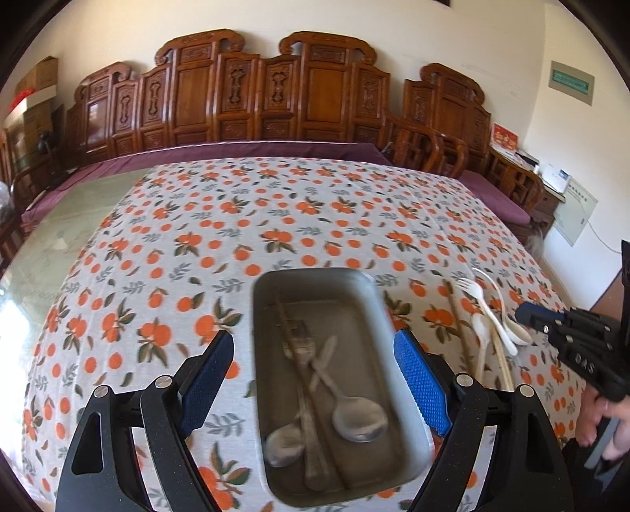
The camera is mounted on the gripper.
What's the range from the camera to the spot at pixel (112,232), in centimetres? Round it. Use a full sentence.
The spot at pixel (112,232) has a depth from the camera of 33 centimetres.
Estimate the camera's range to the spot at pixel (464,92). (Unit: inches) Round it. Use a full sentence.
The distance from the camera to the spot at pixel (464,92) is 39 inches.
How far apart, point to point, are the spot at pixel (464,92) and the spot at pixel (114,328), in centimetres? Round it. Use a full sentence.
The real-world distance between the spot at pixel (464,92) and the spot at pixel (114,328) is approximately 185 centimetres.
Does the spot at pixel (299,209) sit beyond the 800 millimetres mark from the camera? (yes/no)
No.
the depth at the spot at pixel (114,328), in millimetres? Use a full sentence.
The spot at pixel (114,328) appears at a camera distance of 211 millimetres.
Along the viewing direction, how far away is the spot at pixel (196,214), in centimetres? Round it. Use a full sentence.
The distance from the camera to the spot at pixel (196,214) is 38 centimetres.
